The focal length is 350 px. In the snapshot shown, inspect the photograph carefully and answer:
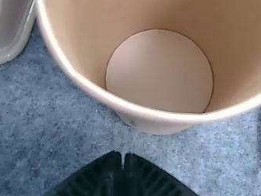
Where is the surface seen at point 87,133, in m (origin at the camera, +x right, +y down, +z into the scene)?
(-0.020, 0.017, 0.167)

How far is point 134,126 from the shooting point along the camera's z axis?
0.166 metres

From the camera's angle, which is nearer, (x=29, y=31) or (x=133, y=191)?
(x=133, y=191)

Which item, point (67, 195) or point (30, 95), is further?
point (30, 95)

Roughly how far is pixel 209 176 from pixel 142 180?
6.0cm

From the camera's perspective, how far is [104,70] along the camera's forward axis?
0.556 ft

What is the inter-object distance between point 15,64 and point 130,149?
0.232 ft

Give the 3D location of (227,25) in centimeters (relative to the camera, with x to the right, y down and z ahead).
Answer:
(4.0, -3.0, 14.3)

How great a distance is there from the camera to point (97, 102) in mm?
172

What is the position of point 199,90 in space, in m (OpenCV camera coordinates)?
(0.034, -0.004, 0.170)

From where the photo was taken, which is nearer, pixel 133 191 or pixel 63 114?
pixel 133 191

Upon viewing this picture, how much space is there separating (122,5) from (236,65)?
54 mm

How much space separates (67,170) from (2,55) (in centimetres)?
6.5

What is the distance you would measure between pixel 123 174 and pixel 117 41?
7.2cm

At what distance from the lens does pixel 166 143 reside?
0.165 metres

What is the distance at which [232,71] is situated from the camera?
0.486 feet

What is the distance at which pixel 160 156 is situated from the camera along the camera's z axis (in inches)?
6.43

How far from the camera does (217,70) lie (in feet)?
0.545

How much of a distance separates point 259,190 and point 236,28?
0.076m

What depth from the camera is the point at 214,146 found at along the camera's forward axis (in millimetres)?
165

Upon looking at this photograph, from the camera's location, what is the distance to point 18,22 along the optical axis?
179mm
